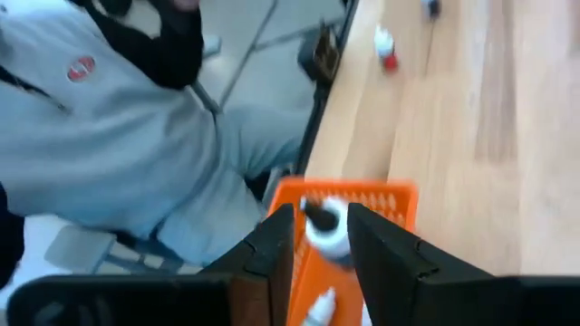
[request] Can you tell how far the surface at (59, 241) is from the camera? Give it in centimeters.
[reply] Estimated at 70.4 centimeters.
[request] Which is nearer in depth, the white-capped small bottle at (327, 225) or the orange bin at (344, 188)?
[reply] Going with the white-capped small bottle.
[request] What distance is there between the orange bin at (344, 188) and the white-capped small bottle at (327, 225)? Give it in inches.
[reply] Roughly 2.8 inches.
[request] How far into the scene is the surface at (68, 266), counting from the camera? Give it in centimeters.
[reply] It's roughly 65.0 centimeters from the lens.
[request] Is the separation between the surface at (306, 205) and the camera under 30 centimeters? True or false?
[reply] True
